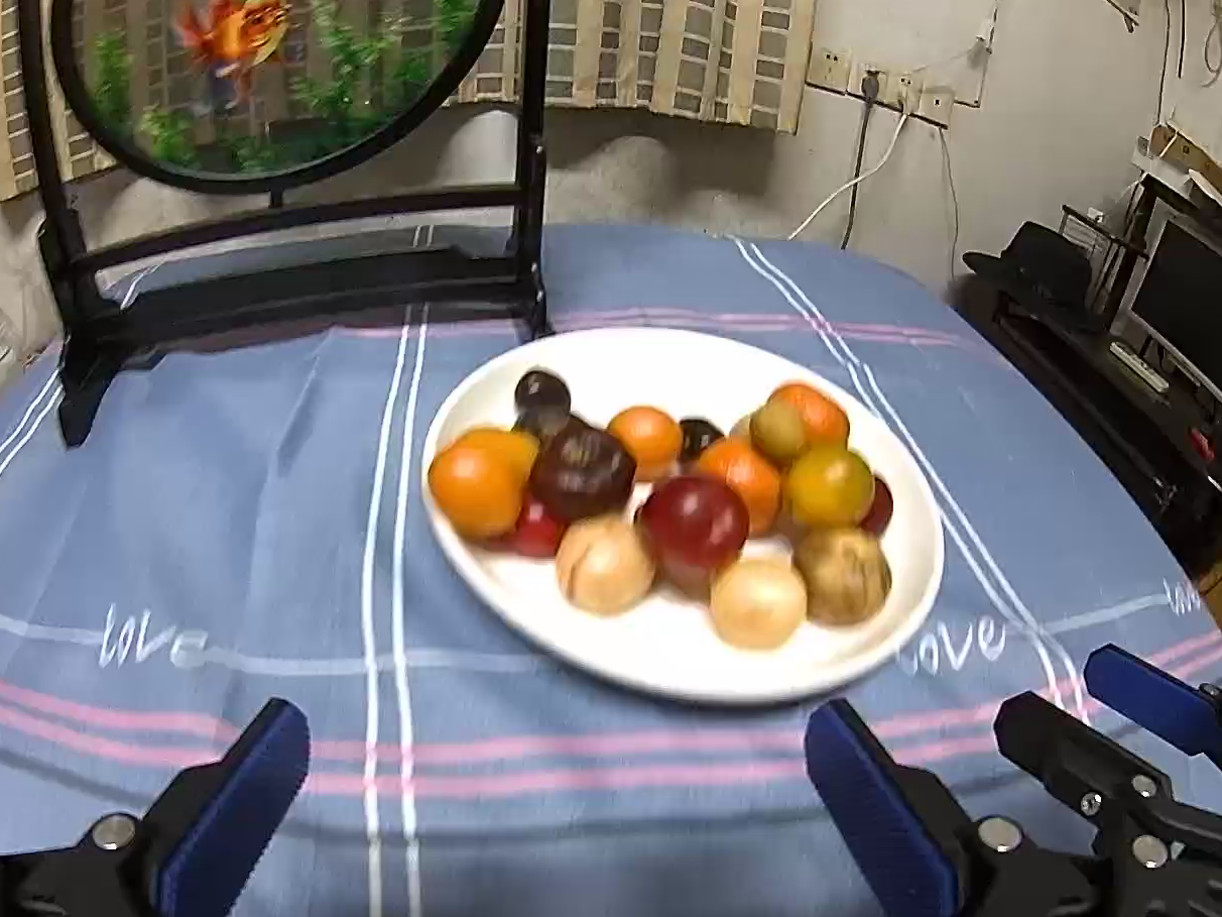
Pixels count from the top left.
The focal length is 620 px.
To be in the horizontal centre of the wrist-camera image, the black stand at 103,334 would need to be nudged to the right.
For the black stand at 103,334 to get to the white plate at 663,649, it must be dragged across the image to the right.
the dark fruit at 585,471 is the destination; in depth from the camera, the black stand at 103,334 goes closer
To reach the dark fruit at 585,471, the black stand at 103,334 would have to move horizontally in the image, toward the right.
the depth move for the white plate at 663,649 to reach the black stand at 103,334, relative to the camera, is farther
